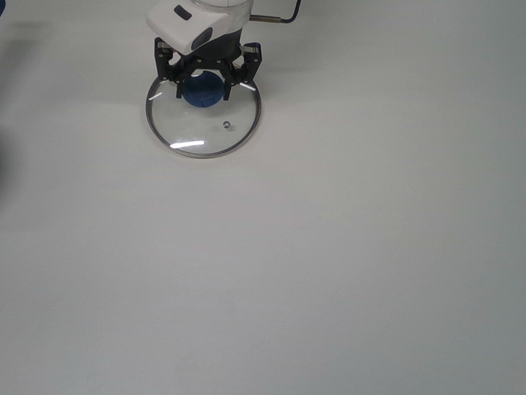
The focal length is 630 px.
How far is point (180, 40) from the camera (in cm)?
69.4
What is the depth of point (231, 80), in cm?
86.7
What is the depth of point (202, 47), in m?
0.767
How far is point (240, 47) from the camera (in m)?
0.827
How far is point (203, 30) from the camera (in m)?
0.698
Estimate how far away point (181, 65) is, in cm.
84.3
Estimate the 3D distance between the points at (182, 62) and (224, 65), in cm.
6.1
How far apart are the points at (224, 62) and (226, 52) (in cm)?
4.0
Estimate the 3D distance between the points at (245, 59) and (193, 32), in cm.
15.5
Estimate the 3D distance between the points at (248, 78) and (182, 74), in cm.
9.1
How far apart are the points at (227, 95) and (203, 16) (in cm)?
21.3
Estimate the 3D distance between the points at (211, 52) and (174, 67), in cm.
10.5
